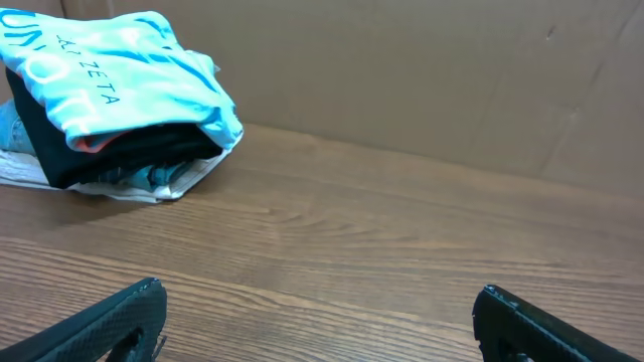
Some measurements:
How far is it, along the gripper's heading, from the fingertips to the blue cloth at (x=115, y=79) in inches?
Around 10.3 inches.
on the wrist cam picture how far up or down is the blue cloth at (x=115, y=79) from where the fingers aim
Measure in inches.
Up 0.9 inches.
After a 17 inches push forward along its pointing axis, is the end effector still shy of the white garment at (x=21, y=171)? Reply YES or NO.
NO.
